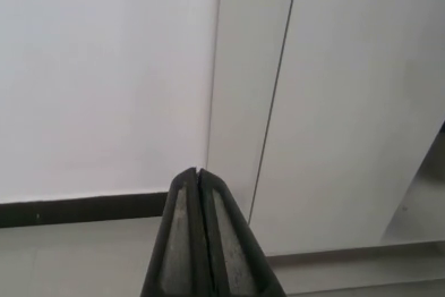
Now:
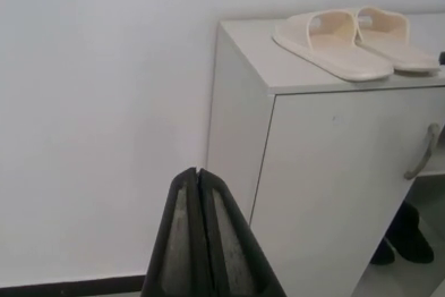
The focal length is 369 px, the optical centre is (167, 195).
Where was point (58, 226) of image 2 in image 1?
[27, 113]
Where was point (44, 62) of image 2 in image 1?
out of view
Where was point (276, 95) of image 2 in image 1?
out of view
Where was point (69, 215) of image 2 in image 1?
[41, 97]
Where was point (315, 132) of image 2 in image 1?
out of view
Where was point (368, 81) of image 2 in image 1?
out of view
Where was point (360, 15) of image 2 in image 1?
out of view
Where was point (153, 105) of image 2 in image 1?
out of view
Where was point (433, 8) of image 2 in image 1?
out of view
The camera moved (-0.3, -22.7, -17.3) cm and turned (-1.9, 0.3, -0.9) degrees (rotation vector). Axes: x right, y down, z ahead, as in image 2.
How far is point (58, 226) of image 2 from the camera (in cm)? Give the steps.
Match in image 1: (27, 113)
Lens distortion: small
Without the rotation = (27, 113) rotated by (1.9, -0.3, 0.9) degrees = (25, 98)
Parallax in y = 98 - 226 = -128 px
Pixels from centre = 98 - 195 = -97 px
Depth = (focal length * move down - pixels from centre * move ahead) / parallax = (369 * (-22.7) - (-97) * (-17.3)) / (-128) = (-8376.3 - 1678.1) / (-128) = -10054.4 / (-128) = 78.5 cm
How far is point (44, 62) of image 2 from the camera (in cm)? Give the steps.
Match in image 1: out of view, so can't triangulate
Depth: about 58.3 cm
